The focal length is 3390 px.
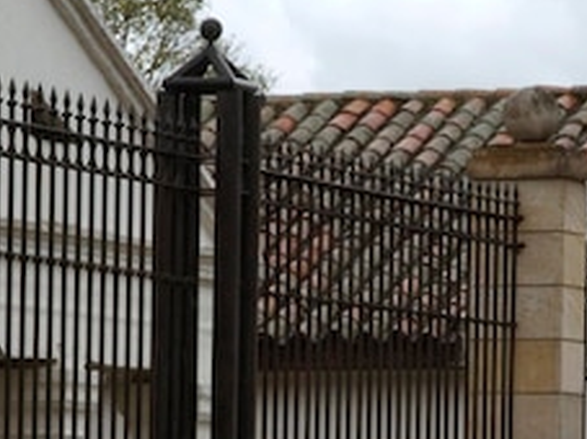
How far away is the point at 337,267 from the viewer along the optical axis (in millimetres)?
14122

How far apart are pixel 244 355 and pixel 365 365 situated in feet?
3.57

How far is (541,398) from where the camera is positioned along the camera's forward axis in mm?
15409

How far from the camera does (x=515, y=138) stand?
15690 mm

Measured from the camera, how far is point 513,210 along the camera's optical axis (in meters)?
15.5

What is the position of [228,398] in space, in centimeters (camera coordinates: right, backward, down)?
(-25, -1329, 70)

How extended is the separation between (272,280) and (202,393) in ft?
11.1

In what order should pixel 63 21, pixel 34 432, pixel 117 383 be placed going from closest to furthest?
1. pixel 34 432
2. pixel 117 383
3. pixel 63 21

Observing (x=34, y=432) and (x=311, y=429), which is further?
(x=311, y=429)

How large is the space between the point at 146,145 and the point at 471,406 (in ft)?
8.96

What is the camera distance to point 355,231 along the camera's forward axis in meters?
14.4

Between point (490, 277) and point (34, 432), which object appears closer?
point (34, 432)

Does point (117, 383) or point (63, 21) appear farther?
point (63, 21)

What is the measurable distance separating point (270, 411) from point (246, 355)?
515 mm

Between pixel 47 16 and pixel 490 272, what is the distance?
220 inches

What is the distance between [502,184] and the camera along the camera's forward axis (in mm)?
15547

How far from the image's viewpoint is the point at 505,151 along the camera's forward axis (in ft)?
51.1

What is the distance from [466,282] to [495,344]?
369 mm

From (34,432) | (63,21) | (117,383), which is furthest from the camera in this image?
(63,21)

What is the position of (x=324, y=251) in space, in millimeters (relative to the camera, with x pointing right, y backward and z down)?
(128, -14007, 134)

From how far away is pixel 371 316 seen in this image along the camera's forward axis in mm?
14212

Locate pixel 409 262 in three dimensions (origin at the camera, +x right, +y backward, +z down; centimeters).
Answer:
(51, -1477, 19)

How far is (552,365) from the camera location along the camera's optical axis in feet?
50.5
